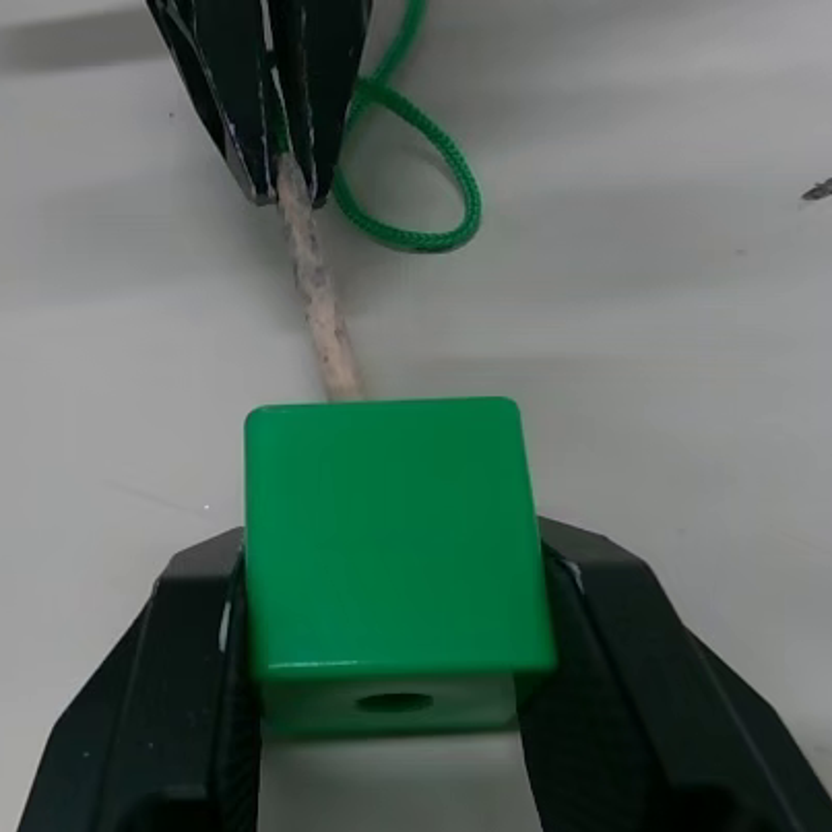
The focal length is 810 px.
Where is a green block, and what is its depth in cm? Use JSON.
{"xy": [395, 577], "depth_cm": 7.5}
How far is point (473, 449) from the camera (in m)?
0.081
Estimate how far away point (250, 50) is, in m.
0.095
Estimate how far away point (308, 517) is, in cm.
7.8
